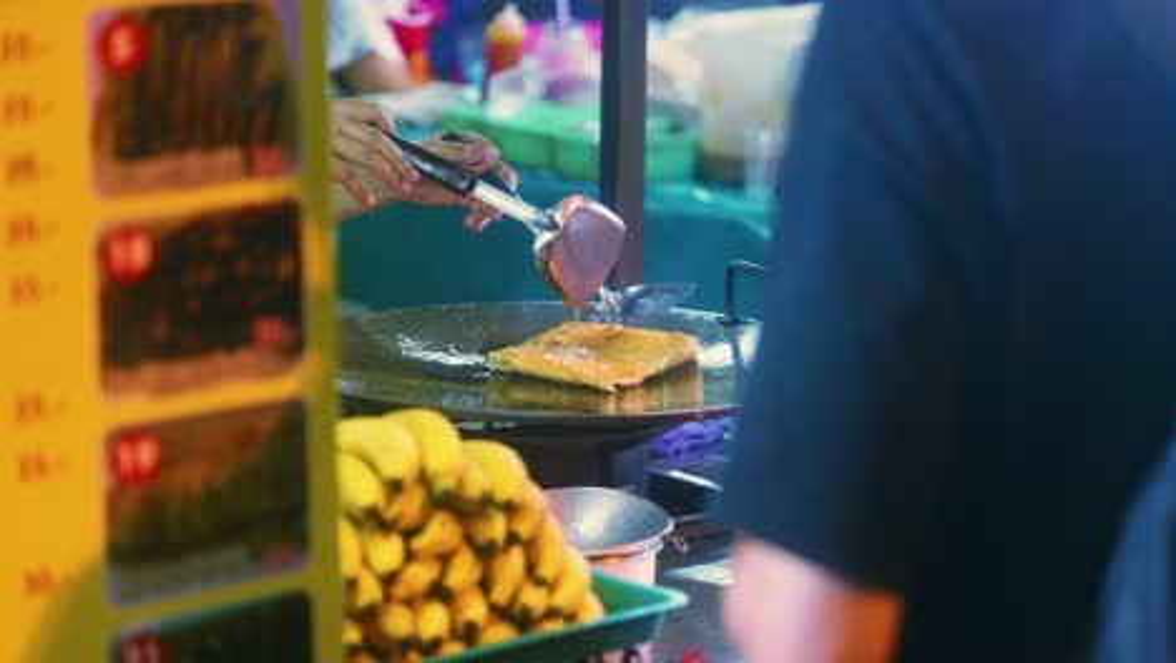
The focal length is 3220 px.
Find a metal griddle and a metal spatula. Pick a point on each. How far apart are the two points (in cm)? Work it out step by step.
Metal griddle: pixel (521, 400), depth: about 437.1 cm
Metal spatula: pixel (556, 229), depth: about 459.7 cm
Difference across the image: about 24.4 cm
Depth difference = 459.7 - 437.1 = 22.6 cm
Straight-line distance = sqrt(difference across the image^2 + depth difference^2) = sqrt(24.4^2 + 22.6^2) = 33.3 cm
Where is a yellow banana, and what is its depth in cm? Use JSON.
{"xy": [433, 448], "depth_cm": 309.8}
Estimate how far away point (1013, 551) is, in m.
2.64
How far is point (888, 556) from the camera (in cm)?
257.9
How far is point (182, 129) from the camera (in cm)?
253.5
